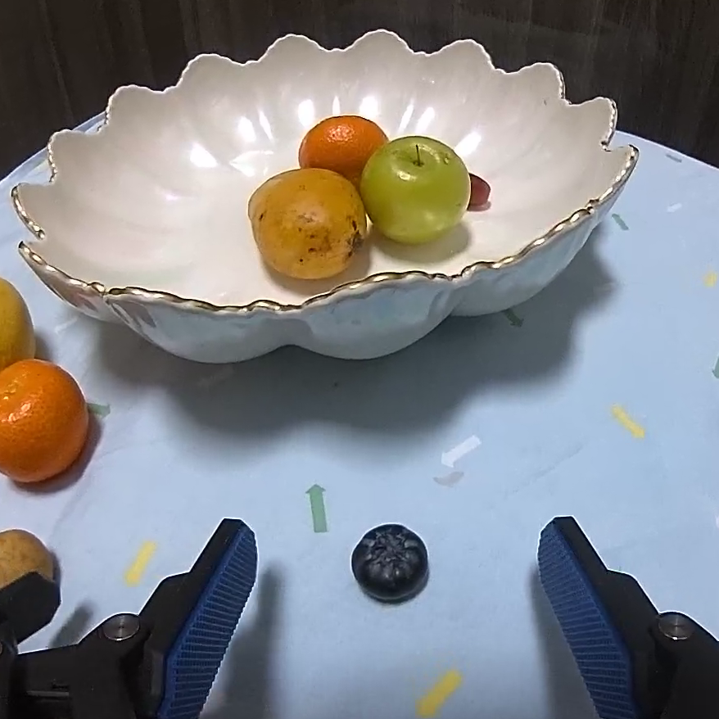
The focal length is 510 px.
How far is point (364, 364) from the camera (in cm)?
18.7
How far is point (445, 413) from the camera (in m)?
0.173
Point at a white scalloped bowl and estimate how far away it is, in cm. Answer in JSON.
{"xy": [141, 228], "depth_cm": 22.9}
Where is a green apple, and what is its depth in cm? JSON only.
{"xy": [413, 187], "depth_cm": 19.2}
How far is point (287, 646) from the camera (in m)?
0.124
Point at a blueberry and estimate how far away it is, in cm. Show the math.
Location: (391, 568)
Opposite edges: (351, 562), (427, 562)
Apparent span = 427 - 351 = 76 px
True span: about 2.1 cm
Distance = focal length * true span / apparent span = 510 * 2.1 / 76 = 14.1 cm
